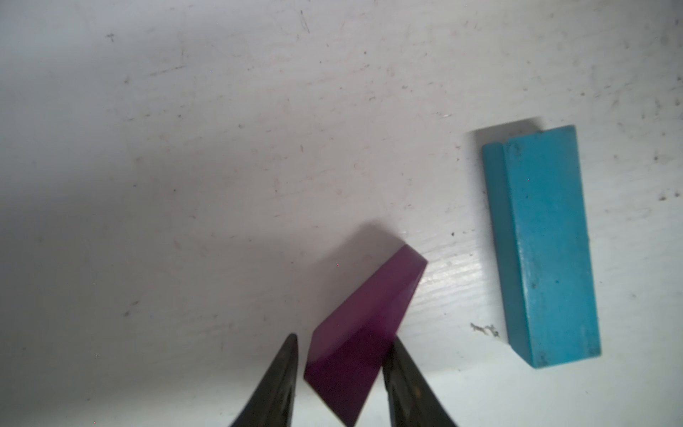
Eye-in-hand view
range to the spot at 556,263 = 3.7 inches
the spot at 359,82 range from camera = 4.1 inches
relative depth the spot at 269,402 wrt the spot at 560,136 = -1.1 inches
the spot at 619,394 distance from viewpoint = 4.5 inches
